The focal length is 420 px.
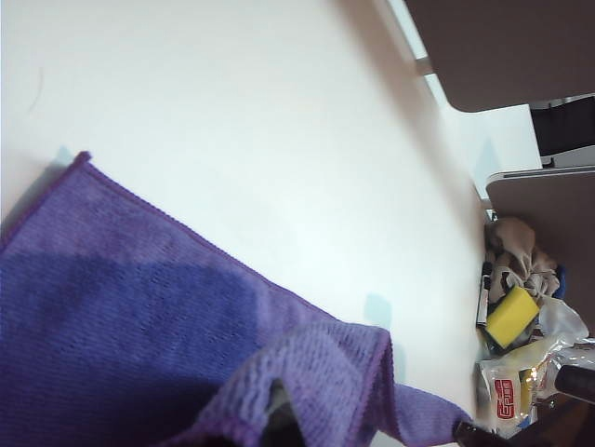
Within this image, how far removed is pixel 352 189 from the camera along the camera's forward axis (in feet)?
1.339

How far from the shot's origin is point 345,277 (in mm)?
388

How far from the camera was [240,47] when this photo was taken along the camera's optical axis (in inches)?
11.27

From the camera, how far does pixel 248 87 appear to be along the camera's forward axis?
11.44 inches

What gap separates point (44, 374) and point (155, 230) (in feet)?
0.267

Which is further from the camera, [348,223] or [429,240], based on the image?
[429,240]

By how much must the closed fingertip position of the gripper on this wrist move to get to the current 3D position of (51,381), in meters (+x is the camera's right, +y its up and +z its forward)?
(-0.097, -0.028, 0.082)

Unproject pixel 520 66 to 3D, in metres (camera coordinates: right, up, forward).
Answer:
(0.265, 0.195, 0.524)

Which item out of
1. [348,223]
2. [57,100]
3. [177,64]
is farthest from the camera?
[348,223]

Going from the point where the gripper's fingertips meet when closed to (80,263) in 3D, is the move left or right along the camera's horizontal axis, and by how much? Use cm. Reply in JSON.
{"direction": "left", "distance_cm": 9.1}

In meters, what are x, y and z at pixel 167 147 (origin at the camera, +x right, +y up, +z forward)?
(-0.076, 0.042, 0.233)

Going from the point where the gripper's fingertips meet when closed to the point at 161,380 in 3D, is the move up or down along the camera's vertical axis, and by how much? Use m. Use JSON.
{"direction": "down", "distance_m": 0.043}

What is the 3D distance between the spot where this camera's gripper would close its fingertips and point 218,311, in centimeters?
16.6

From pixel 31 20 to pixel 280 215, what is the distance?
0.184m

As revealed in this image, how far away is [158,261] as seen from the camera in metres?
0.223

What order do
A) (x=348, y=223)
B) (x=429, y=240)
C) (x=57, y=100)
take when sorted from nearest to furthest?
1. (x=57, y=100)
2. (x=348, y=223)
3. (x=429, y=240)

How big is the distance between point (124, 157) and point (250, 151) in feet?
0.314

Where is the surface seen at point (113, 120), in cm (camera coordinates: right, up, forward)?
(-9.4, 5.1, 20.8)

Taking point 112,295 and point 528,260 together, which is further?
point 528,260

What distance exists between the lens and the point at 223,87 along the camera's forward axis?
0.271 metres

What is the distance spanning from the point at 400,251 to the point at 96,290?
1.213 feet

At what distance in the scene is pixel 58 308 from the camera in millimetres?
180

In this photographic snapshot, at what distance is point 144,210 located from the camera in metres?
0.218

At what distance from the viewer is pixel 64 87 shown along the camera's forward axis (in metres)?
0.189

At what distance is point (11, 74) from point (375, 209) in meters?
0.341

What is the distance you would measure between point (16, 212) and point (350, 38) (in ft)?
1.129

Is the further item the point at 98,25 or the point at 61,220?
the point at 98,25
